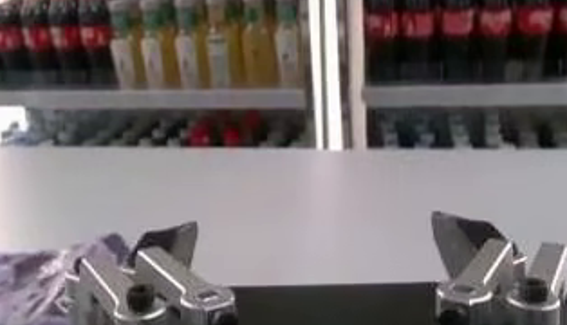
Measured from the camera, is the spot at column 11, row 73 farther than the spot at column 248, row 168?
yes
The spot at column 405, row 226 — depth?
The spot at column 405, row 226 lies at roughly 20.2 inches from the camera.
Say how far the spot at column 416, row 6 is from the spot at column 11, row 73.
From the spot at column 416, row 6 to the spot at column 11, row 73 it is 35.9 inches.
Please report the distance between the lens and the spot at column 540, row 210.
Along the camera's viewing axis, the spot at column 540, row 210 is 20.3 inches out.
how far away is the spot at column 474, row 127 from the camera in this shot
The distance between the lens and the spot at column 474, row 127 is 50.9 inches.
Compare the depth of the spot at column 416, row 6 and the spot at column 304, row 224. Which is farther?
As for the spot at column 416, row 6 and the spot at column 304, row 224, the farther away is the spot at column 416, row 6.
